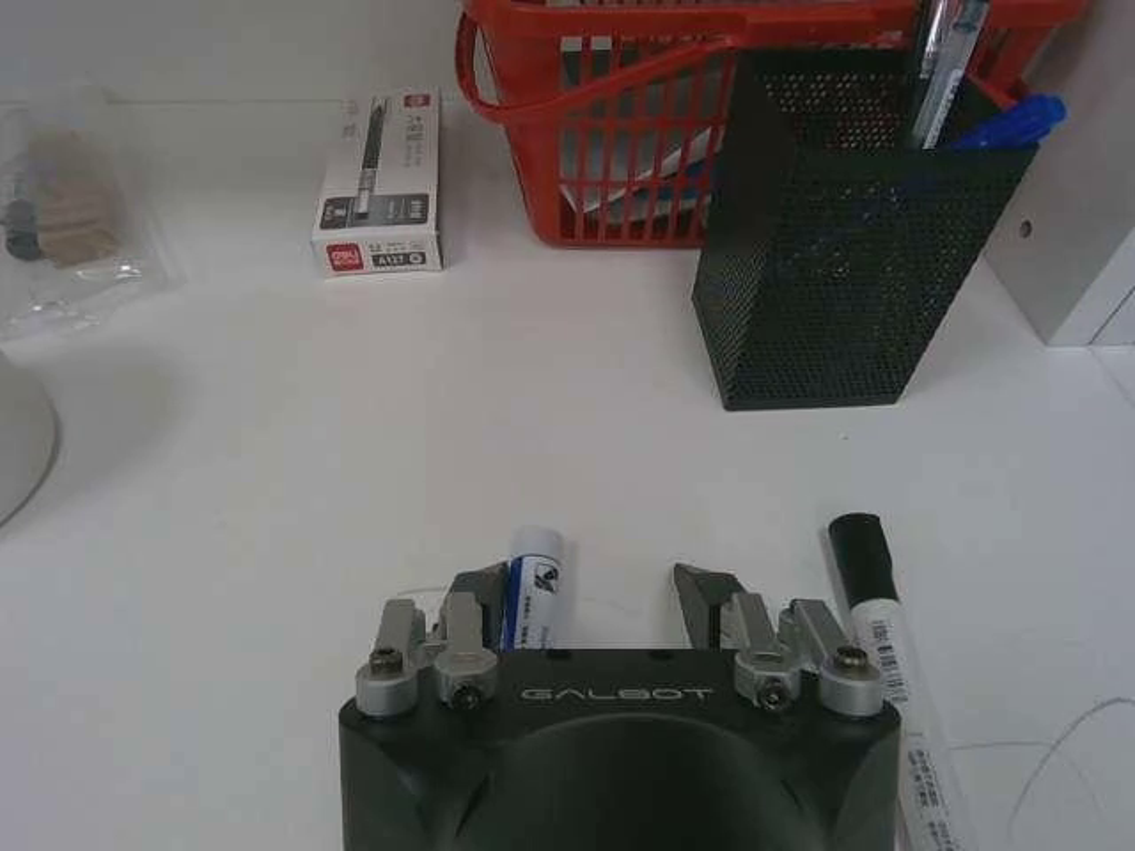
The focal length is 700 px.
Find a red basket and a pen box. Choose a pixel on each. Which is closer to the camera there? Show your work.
Red basket: pixel (612, 89), depth ≈ 25.4 cm
Pen box: pixel (845, 240), depth ≈ 21.5 cm
Depths: 21.5 < 25.4
Closer to the camera: pen box
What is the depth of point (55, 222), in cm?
33.7
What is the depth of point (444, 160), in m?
0.394
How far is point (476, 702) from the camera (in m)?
0.119
